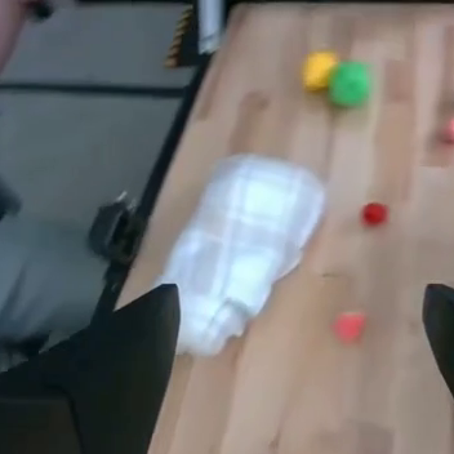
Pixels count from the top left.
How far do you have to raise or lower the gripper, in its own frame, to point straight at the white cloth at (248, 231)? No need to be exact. down: 3 in
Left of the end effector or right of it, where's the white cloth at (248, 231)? left
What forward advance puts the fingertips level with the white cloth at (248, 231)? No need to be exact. 10 in
